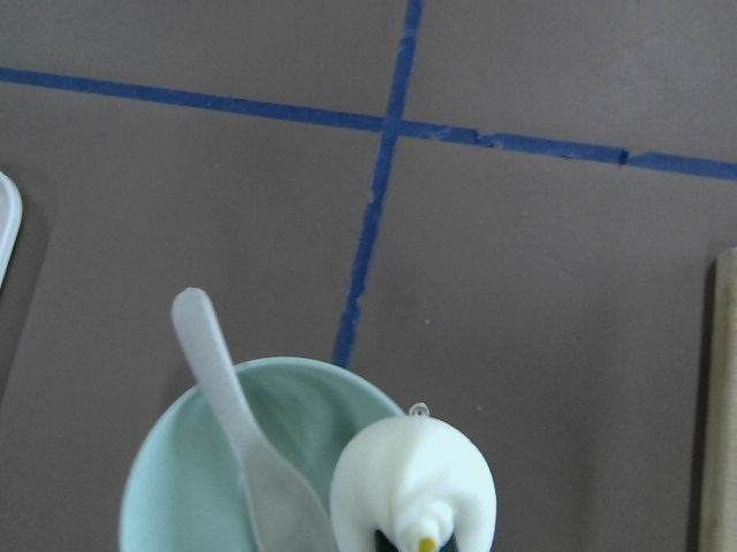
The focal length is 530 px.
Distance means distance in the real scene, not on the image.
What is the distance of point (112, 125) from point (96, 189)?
0.042 meters

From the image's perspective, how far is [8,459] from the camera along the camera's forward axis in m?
0.297

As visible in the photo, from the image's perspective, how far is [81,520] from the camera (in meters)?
0.286

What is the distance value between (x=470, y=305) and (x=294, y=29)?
20.0 cm

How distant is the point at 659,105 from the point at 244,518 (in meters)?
0.313

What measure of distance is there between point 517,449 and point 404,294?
0.096 m

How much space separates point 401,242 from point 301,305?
65 millimetres

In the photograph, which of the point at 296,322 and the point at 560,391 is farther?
the point at 296,322

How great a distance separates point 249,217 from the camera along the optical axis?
305 mm

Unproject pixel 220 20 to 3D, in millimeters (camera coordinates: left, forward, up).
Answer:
(94, 336, 161)

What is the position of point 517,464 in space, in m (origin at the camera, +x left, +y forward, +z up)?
(-0.073, 0.263, -0.094)

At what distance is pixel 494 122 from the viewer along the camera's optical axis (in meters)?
0.299

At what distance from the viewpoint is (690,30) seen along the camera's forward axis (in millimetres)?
298

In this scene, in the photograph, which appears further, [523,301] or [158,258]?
[158,258]

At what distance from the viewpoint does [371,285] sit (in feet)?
0.950

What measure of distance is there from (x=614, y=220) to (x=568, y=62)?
96mm

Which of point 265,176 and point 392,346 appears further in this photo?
point 265,176

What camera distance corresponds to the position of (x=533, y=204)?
28.7 cm

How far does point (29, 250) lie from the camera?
0.321 metres

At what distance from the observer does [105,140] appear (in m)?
0.329

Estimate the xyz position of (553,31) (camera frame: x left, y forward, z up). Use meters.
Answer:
(-0.106, 0.307, 0.140)
